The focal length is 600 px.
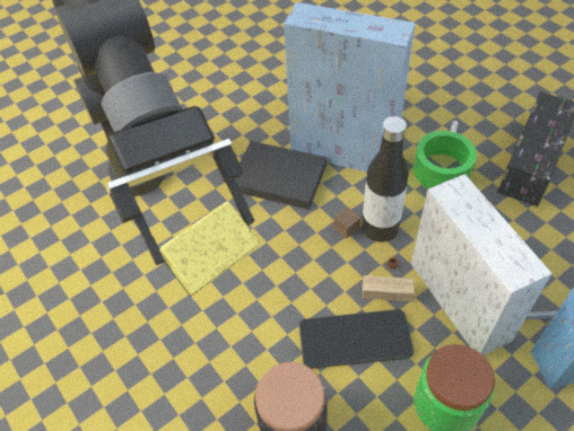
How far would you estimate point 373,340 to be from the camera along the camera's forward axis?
84.2 centimetres

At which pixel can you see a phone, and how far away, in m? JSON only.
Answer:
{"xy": [355, 338], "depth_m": 0.845}

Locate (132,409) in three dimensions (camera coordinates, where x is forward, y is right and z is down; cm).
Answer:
(80.6, -20.9, 26.3)

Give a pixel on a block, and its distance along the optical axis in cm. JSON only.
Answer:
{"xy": [346, 222], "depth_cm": 94.1}

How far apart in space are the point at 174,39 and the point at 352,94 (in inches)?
21.63

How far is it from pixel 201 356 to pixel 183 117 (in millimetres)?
390

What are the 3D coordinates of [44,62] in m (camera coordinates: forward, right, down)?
(1.267, -0.516, -0.325)

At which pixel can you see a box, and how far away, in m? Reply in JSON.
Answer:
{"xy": [476, 265], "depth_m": 0.734}

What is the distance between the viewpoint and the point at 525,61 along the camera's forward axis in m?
1.20

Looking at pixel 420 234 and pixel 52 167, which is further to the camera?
pixel 52 167

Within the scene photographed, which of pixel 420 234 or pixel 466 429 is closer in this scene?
pixel 466 429

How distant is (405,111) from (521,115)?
213 mm

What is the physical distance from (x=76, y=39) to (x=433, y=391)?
54.7 cm

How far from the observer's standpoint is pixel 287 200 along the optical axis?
1.00 metres

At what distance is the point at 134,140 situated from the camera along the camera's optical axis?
0.58 meters

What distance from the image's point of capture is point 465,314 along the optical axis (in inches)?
31.98

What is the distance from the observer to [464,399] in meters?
0.69

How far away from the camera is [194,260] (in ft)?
1.90

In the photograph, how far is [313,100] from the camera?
952mm
